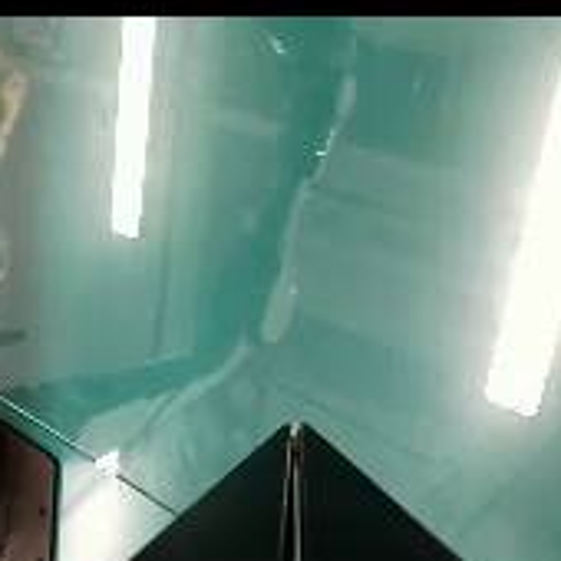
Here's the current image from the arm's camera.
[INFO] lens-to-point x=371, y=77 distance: 39 cm.
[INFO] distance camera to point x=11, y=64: 58 cm.
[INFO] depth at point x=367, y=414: 42 cm.
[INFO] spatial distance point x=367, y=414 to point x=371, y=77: 18 cm.
